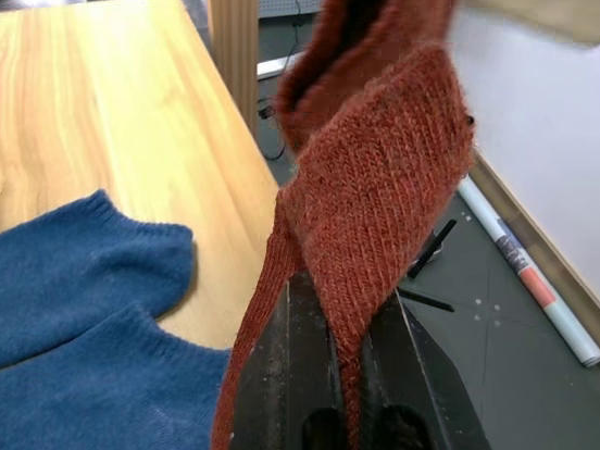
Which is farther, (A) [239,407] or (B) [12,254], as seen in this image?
(B) [12,254]

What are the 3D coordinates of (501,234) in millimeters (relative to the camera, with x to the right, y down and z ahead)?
(500, 23, 1059)

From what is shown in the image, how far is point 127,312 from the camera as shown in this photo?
0.744 ft

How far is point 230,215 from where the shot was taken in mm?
297

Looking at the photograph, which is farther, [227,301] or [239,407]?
[227,301]

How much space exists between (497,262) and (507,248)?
5.2cm

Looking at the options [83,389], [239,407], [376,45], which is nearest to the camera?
[239,407]

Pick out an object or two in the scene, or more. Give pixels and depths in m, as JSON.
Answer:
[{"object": "dark red sock", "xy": [365, 180], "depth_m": 0.071}]

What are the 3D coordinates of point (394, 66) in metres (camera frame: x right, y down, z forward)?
(0.016, -0.027, 0.073)

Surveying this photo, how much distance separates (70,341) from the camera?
0.22m

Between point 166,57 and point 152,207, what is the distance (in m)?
0.20

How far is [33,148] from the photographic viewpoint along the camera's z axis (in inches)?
12.68

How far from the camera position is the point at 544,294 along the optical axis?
0.98 m

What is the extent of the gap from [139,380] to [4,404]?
6.2 centimetres

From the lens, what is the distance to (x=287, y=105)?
0.341 ft

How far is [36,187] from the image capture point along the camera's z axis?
0.971ft

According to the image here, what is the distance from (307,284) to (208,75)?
0.37m

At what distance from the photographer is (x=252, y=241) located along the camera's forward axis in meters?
0.29
